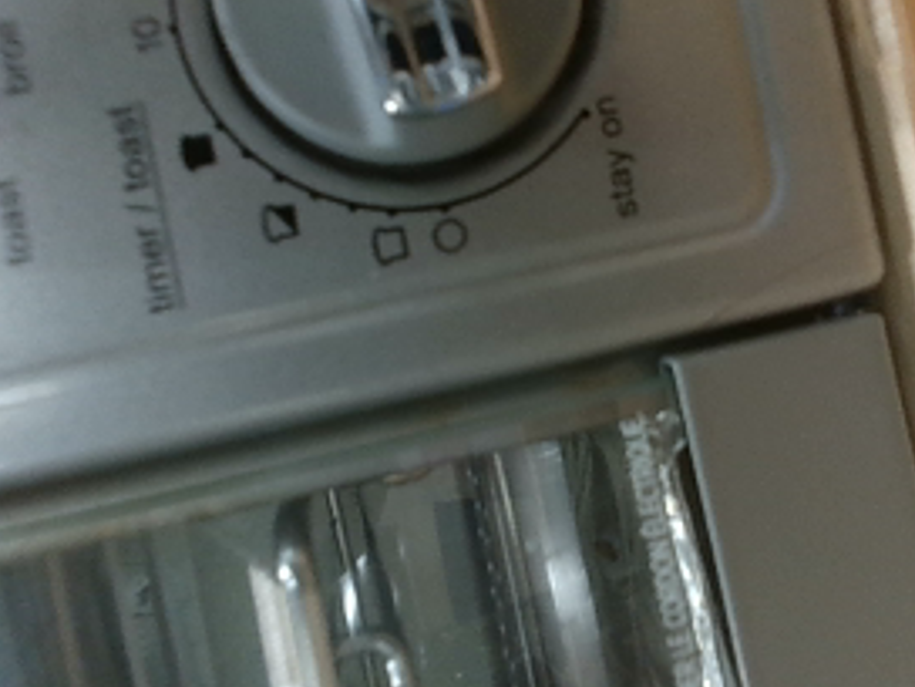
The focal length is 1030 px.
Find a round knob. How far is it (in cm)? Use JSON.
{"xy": [398, 28], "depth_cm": 8.6}
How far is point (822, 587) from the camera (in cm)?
10.5
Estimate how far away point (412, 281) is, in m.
0.10
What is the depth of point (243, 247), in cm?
9.9
